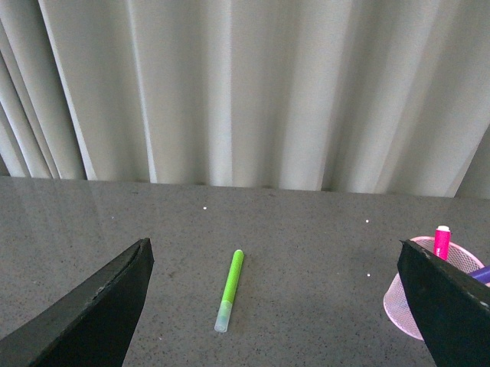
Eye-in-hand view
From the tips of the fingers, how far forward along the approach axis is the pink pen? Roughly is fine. 19 cm.
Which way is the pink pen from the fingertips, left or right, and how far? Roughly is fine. 21 cm to the right.
